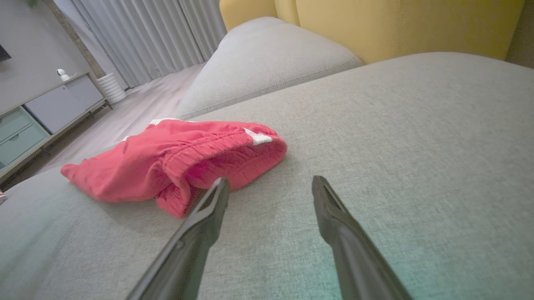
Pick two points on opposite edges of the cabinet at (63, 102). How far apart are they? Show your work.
True span ≈ 33.3 cm
Opposite edges: (55, 88), (74, 119)
Span in the image = √((74 - 55)² + (119 - 88)²) = 36 px
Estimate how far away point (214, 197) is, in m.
0.093
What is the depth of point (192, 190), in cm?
16.9
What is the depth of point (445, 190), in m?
0.138
